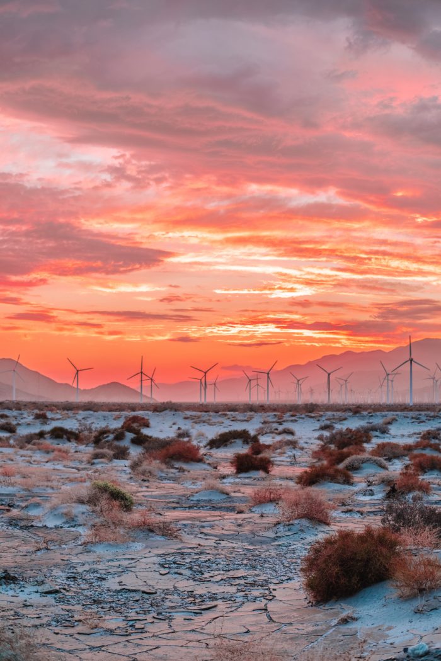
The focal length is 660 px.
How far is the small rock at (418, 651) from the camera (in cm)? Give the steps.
Edges: (407, 655), (428, 646)
Actual span ≈ 25.0 cm
Span in pixels = √((428 - 407)² + (655 - 646)²) = 23 px
Distance = focal length · actual span / span in pixels = 660 · 25.0 / 23 = 717.4 cm
